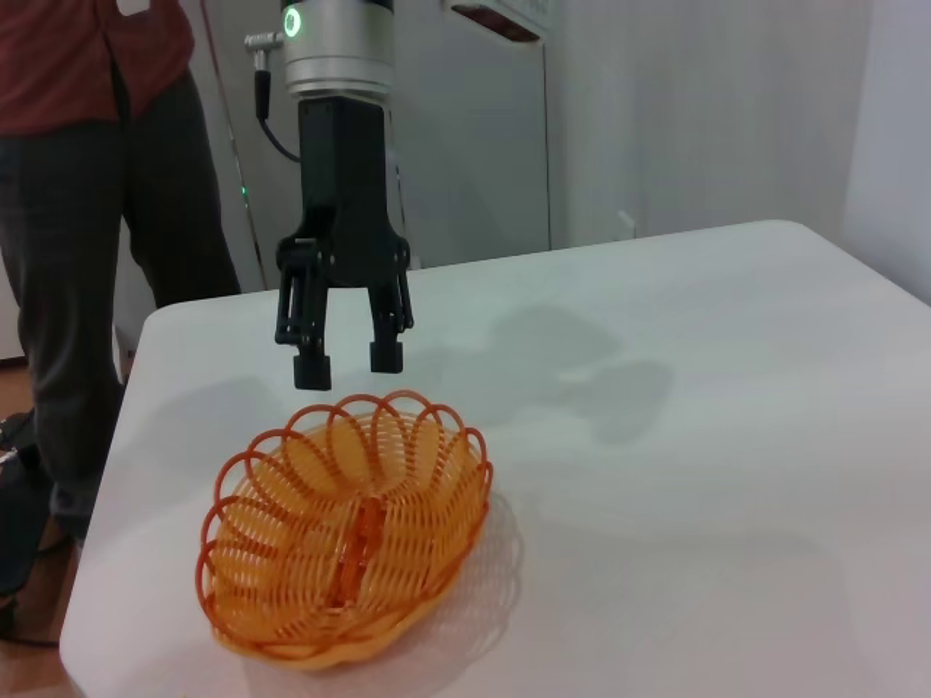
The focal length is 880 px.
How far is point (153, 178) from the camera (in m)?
1.25
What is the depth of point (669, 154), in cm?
139.9
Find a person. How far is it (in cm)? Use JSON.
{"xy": [88, 218], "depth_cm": 115.6}
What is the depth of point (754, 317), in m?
0.70
